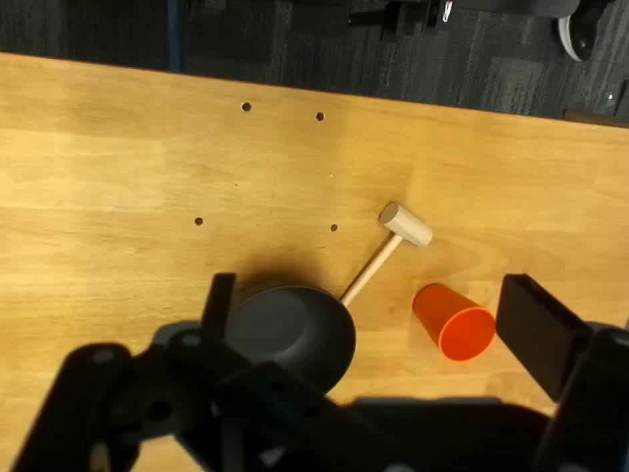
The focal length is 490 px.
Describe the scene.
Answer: A wooden tabletop with a few small holes is seen from above, with black gripper fingers at the bottom of the view. A dark round bowl or pan, a small wooden mallet and an orange cup lying on its side are on the table. Dark flooring is visible beyond the table's edge.
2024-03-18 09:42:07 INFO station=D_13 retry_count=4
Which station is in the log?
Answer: D_13
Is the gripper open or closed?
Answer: It's open.
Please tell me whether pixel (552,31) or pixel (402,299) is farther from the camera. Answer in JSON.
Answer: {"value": "pixel (552,31)"}
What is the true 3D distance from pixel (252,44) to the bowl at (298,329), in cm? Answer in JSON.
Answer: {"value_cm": 87.6}
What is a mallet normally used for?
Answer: It is used for striking or tapping things.
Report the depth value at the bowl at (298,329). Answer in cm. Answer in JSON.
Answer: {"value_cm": 61.8}
